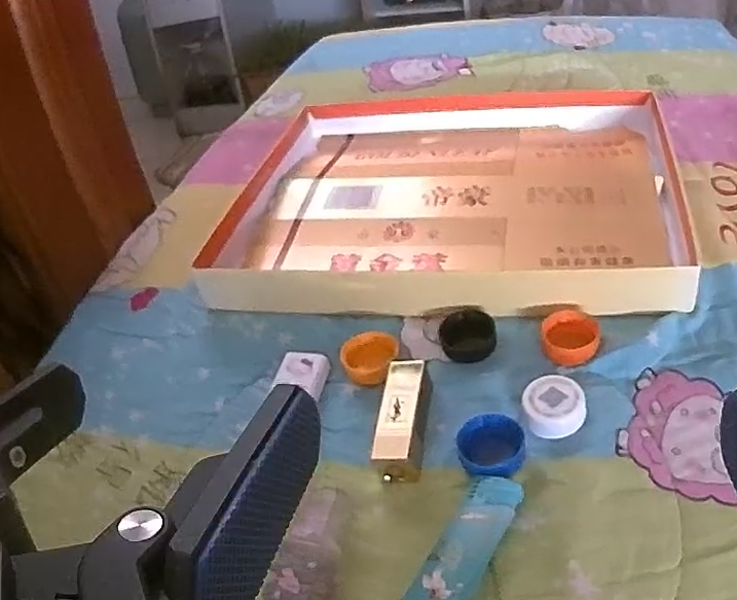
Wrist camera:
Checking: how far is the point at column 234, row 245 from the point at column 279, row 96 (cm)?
Looks like 30.5 cm.
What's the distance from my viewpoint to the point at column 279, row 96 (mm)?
Close to 681 mm.
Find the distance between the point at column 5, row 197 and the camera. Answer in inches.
Its depth is about 15.5 in.
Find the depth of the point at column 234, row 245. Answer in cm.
43.9 cm from the camera.
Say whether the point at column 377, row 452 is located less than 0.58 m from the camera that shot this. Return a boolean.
true
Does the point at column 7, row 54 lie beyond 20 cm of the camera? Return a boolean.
true
